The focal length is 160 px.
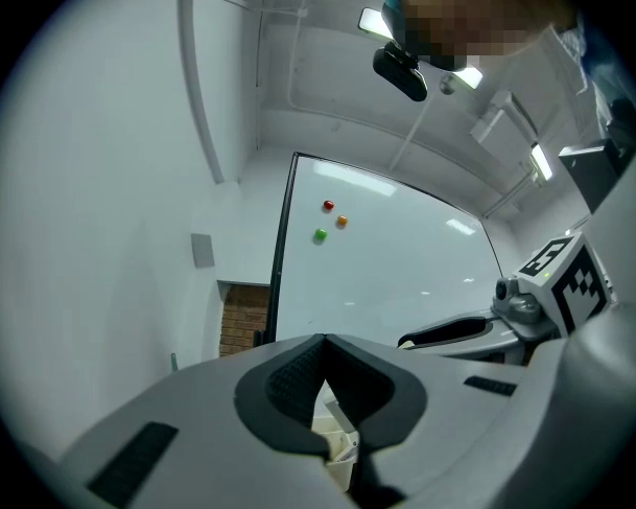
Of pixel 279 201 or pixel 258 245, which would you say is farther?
pixel 279 201

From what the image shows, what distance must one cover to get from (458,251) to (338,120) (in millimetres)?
1705

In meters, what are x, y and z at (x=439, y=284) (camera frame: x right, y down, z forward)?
(0.364, 0.089, 0.398)

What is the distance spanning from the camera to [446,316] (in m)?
0.356

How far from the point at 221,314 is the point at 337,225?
1.006 metres

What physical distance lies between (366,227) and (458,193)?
2935 millimetres

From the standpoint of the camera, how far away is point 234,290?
3.384 ft

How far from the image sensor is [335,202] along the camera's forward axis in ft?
1.446

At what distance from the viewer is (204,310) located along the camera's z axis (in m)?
0.786

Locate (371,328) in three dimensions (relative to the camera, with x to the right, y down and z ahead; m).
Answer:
(0.113, 0.158, 0.305)

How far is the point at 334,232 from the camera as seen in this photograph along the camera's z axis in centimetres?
39.2

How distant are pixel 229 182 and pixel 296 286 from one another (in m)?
1.184

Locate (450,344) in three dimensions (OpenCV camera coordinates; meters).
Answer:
(0.105, 0.071, 0.091)

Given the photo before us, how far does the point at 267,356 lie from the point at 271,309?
0.229 meters

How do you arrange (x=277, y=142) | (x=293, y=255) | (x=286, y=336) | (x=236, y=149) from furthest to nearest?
(x=277, y=142)
(x=236, y=149)
(x=293, y=255)
(x=286, y=336)

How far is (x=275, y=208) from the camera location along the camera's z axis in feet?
4.064

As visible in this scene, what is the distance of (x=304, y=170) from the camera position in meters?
0.475

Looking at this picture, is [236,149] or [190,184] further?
[236,149]

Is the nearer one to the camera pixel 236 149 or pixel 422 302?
pixel 422 302

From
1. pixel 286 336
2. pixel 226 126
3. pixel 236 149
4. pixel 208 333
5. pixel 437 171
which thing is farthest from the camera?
pixel 437 171

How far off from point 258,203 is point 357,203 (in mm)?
1019

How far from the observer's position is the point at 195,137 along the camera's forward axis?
26.49 inches

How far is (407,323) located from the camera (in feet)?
1.069
